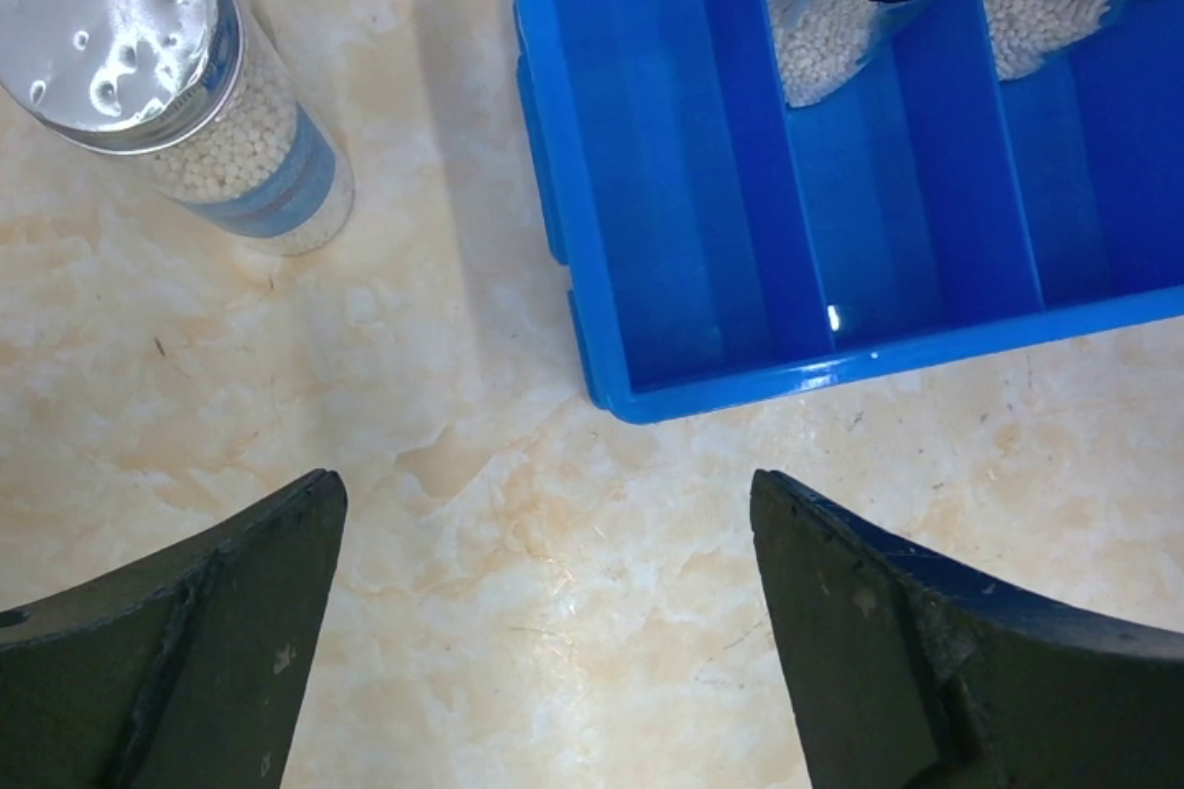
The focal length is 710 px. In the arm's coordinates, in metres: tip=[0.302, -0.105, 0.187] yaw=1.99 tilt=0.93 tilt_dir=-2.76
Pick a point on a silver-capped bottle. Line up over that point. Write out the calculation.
Silver-capped bottle: at (152, 78)
Going straight down, the gripper lands at: (526, 460)
Error right in the image ≈ -0.091 m
Error up in the image ≈ 0.094 m
Image right, in the arm's axes = (cos(yaw), sin(yaw)) = (cos(1.99), sin(1.99)) = (-0.407, 0.913)
Image up, in the arm's axes = (-sin(yaw), cos(yaw)) = (-0.913, -0.407)
Move = error right · image right + error up · image up = -0.091 · (-0.407, 0.913) + 0.094 · (-0.913, -0.407) = (-0.049, -0.121) m
Target = tip + move = (0.302, -0.105) + (-0.049, -0.121) = (0.253, -0.226) m
Distance to move = √((-0.049)² + (-0.121)²) = 0.131 m
Already lined up (within 0.02 m)? 0.131 ≥ 0.02, so no
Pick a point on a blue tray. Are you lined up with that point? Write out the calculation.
Blue tray: at (946, 217)
Going straight down, the gripper lands at: (526, 460)
Error right in the image ≈ 0.183 m
Error up in the image ≈ 0.108 m
Image right, in the arm's axes = (cos(yaw), sin(yaw)) = (cos(1.99), sin(1.99)) = (-0.407, 0.913)
Image up, in the arm's axes = (-sin(yaw), cos(yaw)) = (-0.913, -0.407)
Move = error right · image right + error up · image up = 0.183 · (-0.407, 0.913) + 0.108 · (-0.913, -0.407) = (-0.173, 0.123) m
Target = tip + move = (0.302, -0.105) + (-0.173, 0.123) = (0.129, 0.018) m
Distance to move = √((-0.173)² + 0.123²) = 0.212 m
Lined up (within 0.02 m)? 0.212 ≥ 0.02, so no
